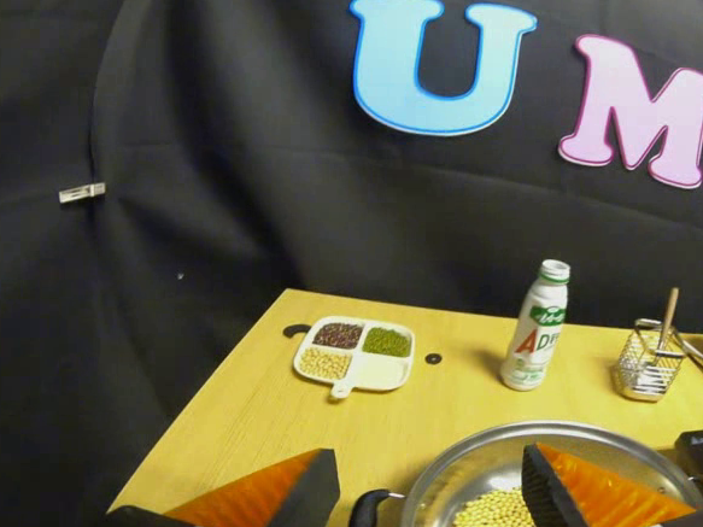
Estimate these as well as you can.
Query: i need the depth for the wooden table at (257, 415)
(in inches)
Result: 16.6 inches
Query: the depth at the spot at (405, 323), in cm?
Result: 65.0 centimetres
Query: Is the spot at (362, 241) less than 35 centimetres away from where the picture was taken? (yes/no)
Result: no
